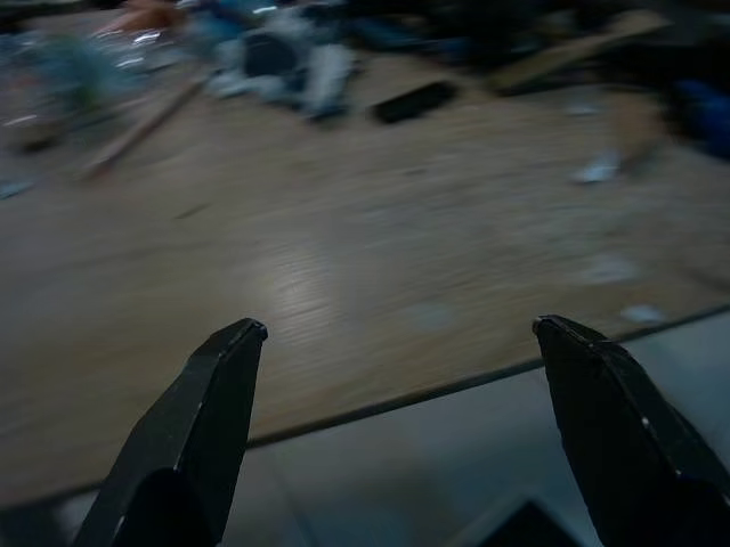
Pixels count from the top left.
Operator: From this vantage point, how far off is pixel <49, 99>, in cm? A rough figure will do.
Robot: 37 cm
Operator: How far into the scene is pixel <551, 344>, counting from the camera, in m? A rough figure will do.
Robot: 0.10 m
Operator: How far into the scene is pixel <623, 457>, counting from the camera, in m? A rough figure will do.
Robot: 0.07 m
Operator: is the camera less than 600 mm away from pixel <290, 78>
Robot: Yes
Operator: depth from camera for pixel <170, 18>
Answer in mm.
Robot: 524 mm
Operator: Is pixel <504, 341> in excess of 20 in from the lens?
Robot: No
